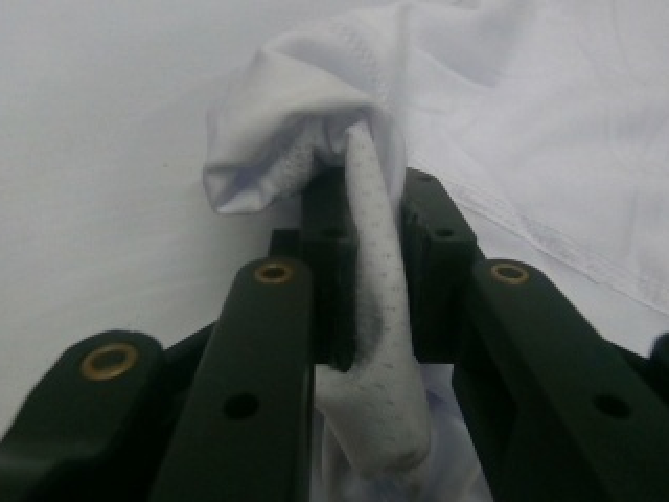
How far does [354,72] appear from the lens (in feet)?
0.307

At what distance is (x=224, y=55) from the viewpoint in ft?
0.406

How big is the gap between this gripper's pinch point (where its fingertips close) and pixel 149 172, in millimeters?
52

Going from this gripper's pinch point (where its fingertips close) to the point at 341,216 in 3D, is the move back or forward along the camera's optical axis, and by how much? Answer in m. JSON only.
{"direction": "back", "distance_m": 0.028}

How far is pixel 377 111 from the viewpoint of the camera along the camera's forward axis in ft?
0.295

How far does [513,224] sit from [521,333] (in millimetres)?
57

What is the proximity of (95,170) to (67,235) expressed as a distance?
1.7cm

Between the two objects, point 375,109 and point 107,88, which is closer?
point 375,109

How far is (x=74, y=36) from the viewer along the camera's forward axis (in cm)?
12.0

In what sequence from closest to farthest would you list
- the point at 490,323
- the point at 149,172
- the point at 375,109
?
1. the point at 490,323
2. the point at 375,109
3. the point at 149,172

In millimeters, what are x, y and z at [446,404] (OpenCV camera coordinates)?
(21, 28, 83)

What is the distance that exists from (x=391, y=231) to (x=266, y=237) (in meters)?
0.031

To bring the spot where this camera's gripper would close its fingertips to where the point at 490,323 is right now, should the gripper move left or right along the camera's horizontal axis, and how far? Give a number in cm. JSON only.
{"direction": "right", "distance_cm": 1.8}

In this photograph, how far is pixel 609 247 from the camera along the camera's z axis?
0.373 ft

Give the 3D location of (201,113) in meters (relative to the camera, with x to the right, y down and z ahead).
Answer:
(-0.034, -0.035, 0.117)

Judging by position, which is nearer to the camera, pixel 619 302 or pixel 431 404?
pixel 431 404

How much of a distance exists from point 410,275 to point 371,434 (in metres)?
0.029

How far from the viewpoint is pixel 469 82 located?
126 mm

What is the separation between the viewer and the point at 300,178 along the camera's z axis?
8.5 centimetres

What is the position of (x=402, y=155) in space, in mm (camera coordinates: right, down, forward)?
(14, -20, 94)

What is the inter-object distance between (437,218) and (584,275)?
0.177ft

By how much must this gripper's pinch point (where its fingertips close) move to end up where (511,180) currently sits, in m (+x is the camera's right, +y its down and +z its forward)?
(0.040, -0.014, 0.009)

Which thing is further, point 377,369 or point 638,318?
point 638,318

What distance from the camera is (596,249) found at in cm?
11.3

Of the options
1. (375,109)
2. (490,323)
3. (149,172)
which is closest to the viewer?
(490,323)

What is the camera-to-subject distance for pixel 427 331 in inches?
3.19

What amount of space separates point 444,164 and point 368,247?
1.83 inches
